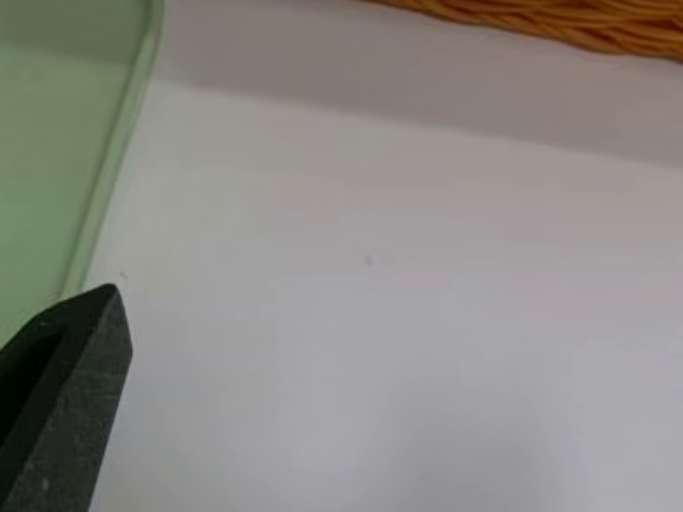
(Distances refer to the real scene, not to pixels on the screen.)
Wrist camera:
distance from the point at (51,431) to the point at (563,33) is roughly 270 millimetres
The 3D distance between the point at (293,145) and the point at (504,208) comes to 60 millimetres.
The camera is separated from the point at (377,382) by 279 millimetres.
